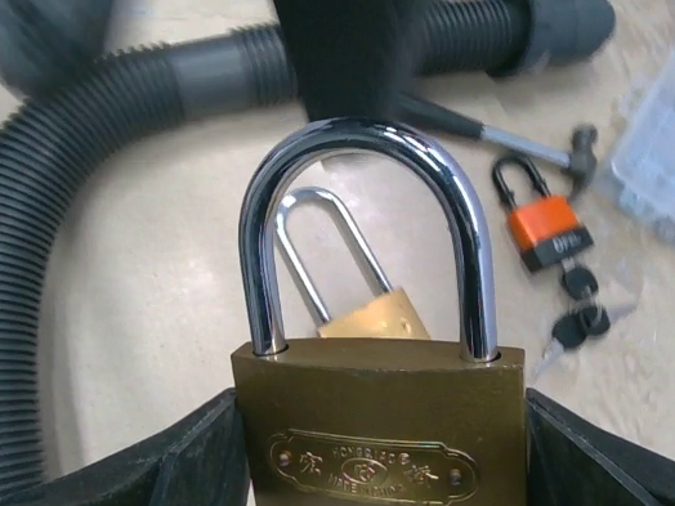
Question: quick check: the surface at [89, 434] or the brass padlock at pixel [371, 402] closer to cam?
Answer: I'd say the brass padlock at pixel [371, 402].

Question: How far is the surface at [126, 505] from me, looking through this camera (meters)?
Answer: The camera is 0.073 m from the surface at [126, 505].

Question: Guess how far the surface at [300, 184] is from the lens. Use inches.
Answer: The surface at [300, 184] sits about 13.9 in away.

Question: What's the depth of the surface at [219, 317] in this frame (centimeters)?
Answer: The camera is 32.1 cm from the surface at [219, 317].

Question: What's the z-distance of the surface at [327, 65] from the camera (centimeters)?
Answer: 12.4 cm from the camera.

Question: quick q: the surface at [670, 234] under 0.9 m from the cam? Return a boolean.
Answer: true

